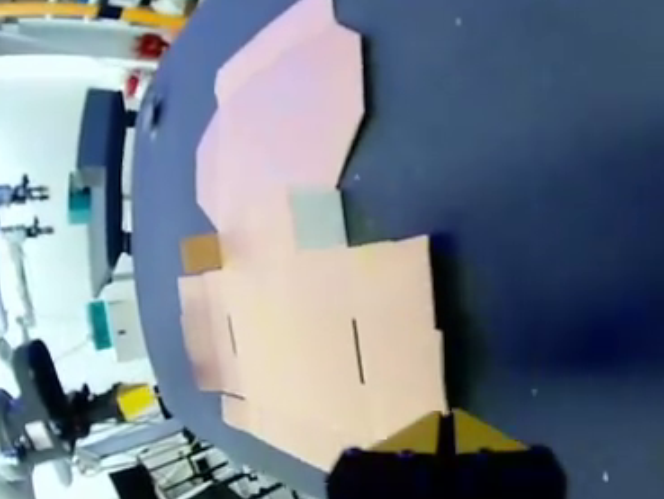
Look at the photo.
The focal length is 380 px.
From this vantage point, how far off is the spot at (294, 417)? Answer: Around 31.4 centimeters
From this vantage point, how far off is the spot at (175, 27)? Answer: Around 85.8 centimeters
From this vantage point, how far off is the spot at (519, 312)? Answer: Around 16.2 centimeters
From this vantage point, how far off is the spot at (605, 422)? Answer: Around 12.8 centimeters
